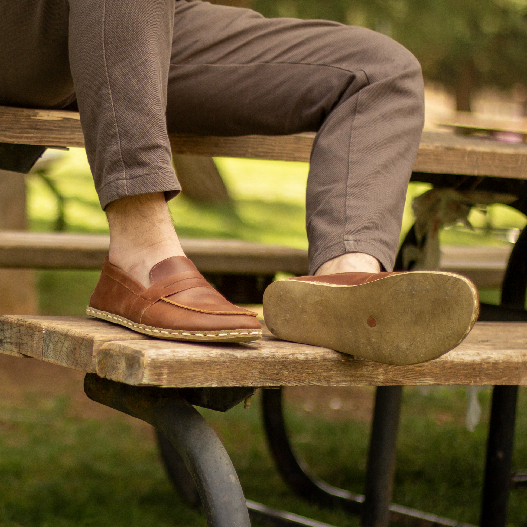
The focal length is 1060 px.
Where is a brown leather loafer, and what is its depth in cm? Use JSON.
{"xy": [376, 313], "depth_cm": 139.6}
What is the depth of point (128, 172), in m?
1.479
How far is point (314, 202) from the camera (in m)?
1.639
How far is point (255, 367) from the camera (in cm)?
138.0
